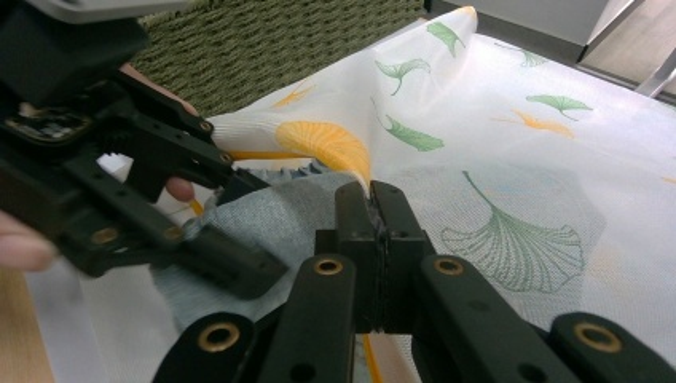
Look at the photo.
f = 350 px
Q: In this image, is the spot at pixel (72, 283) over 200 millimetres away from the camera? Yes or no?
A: yes
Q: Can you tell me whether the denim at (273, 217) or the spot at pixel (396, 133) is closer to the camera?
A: It looks like the denim at (273, 217) is nearer.
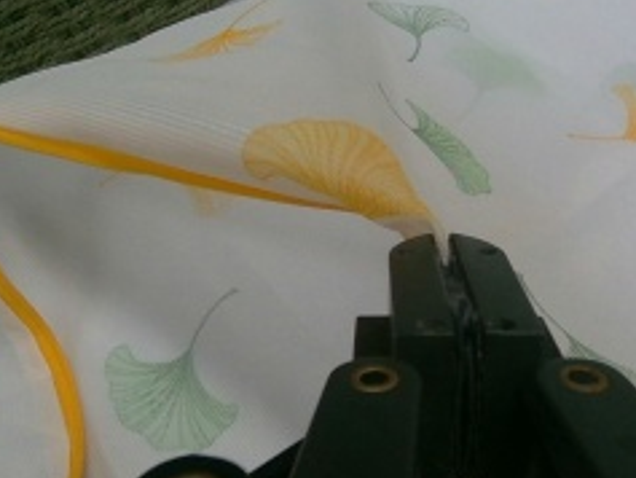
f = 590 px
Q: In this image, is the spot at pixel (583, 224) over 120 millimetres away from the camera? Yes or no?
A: yes
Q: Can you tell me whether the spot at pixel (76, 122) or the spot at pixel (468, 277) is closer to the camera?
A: It looks like the spot at pixel (468, 277) is nearer.
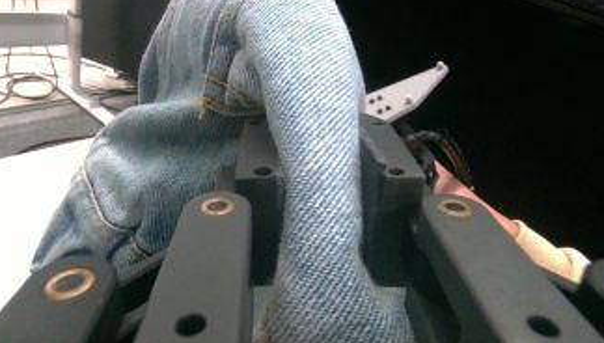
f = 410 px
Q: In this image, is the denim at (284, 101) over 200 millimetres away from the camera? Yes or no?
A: no
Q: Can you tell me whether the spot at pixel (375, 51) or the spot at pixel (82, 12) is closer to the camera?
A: It looks like the spot at pixel (375, 51) is nearer.
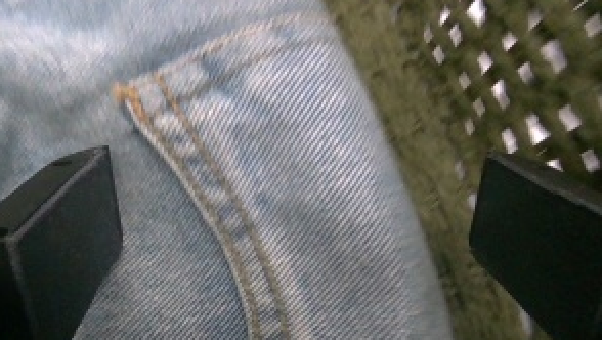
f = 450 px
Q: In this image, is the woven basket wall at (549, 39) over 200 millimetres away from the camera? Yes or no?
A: no
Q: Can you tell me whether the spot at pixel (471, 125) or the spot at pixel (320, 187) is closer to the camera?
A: It looks like the spot at pixel (320, 187) is nearer.
